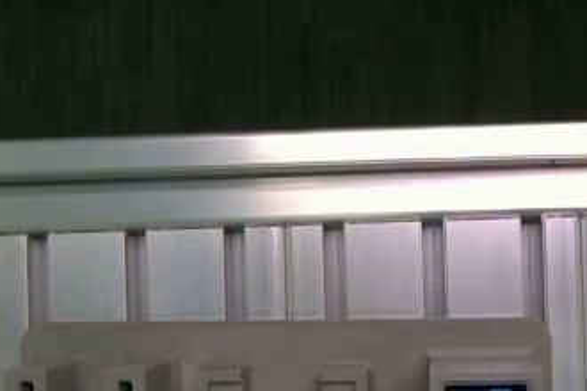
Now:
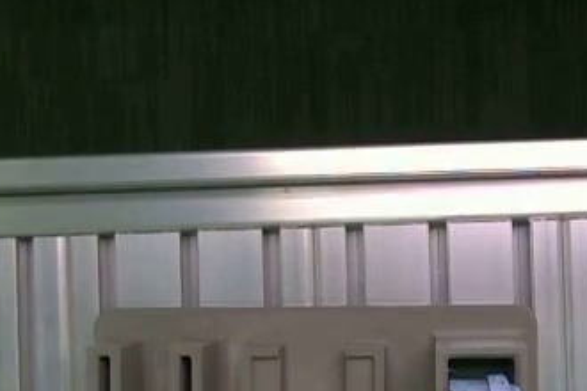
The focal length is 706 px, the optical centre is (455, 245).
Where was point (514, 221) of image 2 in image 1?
[524, 218]
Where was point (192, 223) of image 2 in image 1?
[141, 220]
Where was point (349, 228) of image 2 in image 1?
[327, 227]
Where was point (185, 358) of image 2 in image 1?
[125, 383]
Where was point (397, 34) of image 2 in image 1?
[392, 27]
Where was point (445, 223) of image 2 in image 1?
[442, 220]
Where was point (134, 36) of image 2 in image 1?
[116, 29]
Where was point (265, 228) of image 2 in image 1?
[228, 227]
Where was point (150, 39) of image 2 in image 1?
[133, 33]
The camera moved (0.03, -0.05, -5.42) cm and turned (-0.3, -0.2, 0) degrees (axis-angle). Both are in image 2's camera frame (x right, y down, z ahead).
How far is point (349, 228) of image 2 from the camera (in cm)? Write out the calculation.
Same point in image 1: (327, 227)
Lens distortion: small
With the camera's turn undone = (327, 227) rotated by (0.3, 0.2, 0) degrees = (330, 223)
Shift in x = 330 − 349 = -19 px
Pixels from centre = 330 − 455 = -125 px
Depth = (focal length × move right − pixels from centre × move ahead) ÷ shift = (706 × 0.03 − (-125) × (-5.42)) ÷ (-19) = (21.18 − 677.5) ÷ (-19) = -656.32 ÷ (-19) = 34.5 cm
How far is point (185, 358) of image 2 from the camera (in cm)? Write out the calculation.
Same point in image 1: (125, 383)
Lens distortion: small
With the camera's turn undone = (125, 383) rotated by (0.3, 0.2, 0) degrees = (128, 379)
Shift in x = 128 − 185 = -57 px
Pixels from centre = 128 − 455 = -327 px
Depth = (focal length × move right − pixels from centre × move ahead) ÷ shift = (706 × 0.03 − (-327) × (-5.42)) ÷ (-57) = (21.18 − 1772.34) ÷ (-57) = -1751.16 ÷ (-57) = 30.7 cm
